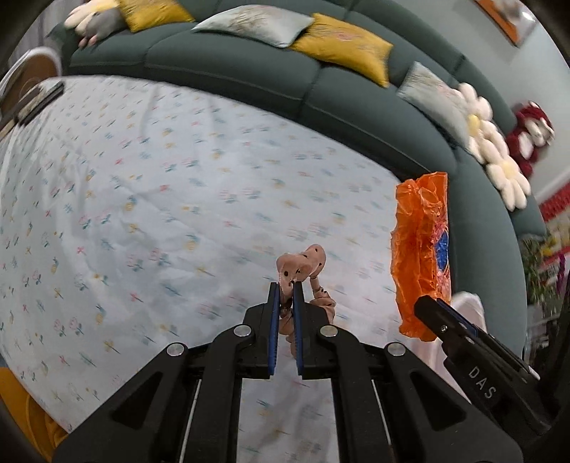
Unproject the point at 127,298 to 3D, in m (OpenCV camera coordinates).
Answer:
(-0.164, 0.070, 0.176)

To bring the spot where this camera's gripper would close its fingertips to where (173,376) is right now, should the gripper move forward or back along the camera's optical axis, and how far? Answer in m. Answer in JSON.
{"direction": "back", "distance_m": 0.085}

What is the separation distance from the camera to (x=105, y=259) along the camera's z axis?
18.2 cm

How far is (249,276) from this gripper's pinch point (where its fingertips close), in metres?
0.108

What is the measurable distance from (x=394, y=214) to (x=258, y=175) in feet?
0.772

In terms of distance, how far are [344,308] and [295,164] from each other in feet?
0.711

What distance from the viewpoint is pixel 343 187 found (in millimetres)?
332

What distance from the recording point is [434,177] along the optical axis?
6.18 inches

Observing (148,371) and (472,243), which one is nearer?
(148,371)

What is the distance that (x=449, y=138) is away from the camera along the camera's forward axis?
0.767 metres

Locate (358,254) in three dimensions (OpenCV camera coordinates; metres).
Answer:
(0.098, 0.031, 0.285)

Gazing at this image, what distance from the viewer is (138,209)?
219mm

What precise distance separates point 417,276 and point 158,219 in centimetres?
26.6

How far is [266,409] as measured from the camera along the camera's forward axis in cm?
17.0

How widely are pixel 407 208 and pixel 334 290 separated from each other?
5.53 inches

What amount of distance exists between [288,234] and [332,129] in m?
0.627

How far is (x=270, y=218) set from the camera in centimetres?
26.9

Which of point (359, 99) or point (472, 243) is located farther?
point (359, 99)

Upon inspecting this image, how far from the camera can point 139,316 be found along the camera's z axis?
0.173 metres

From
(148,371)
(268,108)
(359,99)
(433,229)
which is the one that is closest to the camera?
(148,371)

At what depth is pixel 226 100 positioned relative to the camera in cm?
35.0

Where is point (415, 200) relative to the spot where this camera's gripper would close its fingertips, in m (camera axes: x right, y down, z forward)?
(0.099, -0.058, 0.014)

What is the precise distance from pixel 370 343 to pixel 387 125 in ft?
2.409

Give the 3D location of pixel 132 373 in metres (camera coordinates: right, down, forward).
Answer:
(-0.153, 0.142, 0.143)

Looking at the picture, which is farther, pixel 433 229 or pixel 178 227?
pixel 178 227

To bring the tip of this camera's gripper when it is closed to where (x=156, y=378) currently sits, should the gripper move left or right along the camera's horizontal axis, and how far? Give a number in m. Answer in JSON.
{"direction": "left", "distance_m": 0.037}

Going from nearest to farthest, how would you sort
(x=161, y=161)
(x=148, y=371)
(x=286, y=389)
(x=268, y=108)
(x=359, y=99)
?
(x=148, y=371) → (x=286, y=389) → (x=161, y=161) → (x=359, y=99) → (x=268, y=108)
